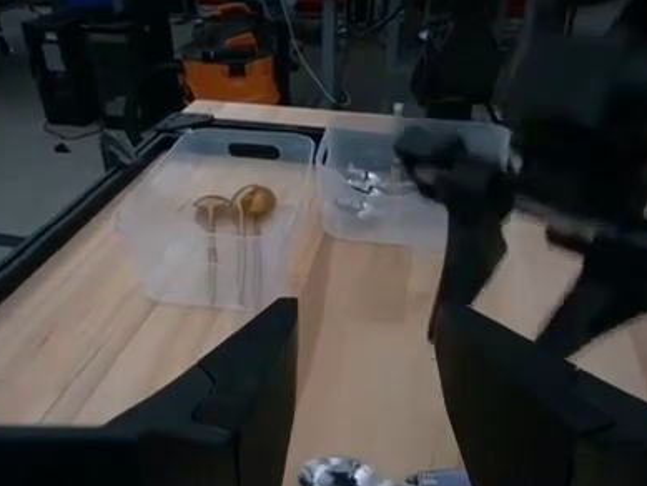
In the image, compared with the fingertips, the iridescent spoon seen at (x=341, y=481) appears lower.
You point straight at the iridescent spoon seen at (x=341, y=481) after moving 3 millimeters left and 181 millimeters down.
